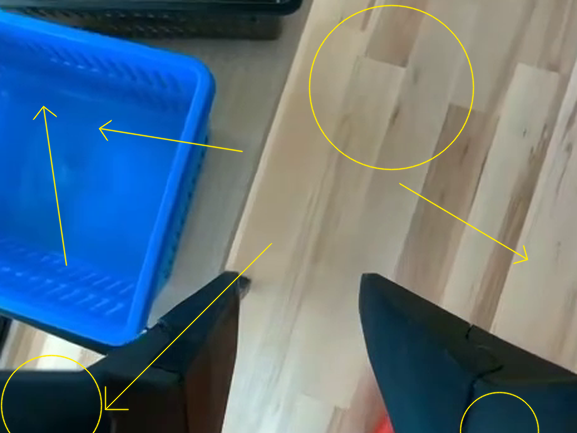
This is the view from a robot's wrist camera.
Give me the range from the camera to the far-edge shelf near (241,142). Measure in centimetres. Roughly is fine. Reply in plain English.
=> In this image, the depth of the far-edge shelf near (241,142) is roughly 22 cm.
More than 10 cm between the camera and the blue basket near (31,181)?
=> Yep
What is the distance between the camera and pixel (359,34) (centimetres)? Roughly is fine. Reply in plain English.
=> The distance between the camera and pixel (359,34) comes out to 37 cm.
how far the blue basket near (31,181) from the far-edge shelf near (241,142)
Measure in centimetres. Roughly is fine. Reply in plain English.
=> A string stretched from the blue basket near (31,181) to the far-edge shelf near (241,142) would measure 12 cm.
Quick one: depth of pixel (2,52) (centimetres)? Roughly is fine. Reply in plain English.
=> The image puts pixel (2,52) at a depth of 19 cm.
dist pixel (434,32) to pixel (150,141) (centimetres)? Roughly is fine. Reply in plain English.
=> distance from pixel (434,32) to pixel (150,141) is roughly 28 cm
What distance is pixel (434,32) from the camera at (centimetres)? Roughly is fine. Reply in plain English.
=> Relative to the camera, pixel (434,32) sits at a depth of 36 cm.
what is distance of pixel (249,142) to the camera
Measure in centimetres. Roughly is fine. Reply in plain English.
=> Along the camera's viewing axis, pixel (249,142) is 22 cm out.
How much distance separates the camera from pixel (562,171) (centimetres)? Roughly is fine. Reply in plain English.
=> The camera sees pixel (562,171) at a depth of 35 cm.
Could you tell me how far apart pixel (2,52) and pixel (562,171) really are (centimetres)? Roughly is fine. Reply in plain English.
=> As the crow flies, pixel (2,52) to pixel (562,171) is 40 cm.
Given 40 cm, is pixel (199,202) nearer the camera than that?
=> Yep
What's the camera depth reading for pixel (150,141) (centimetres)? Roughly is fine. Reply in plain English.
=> The depth of pixel (150,141) is 21 cm.
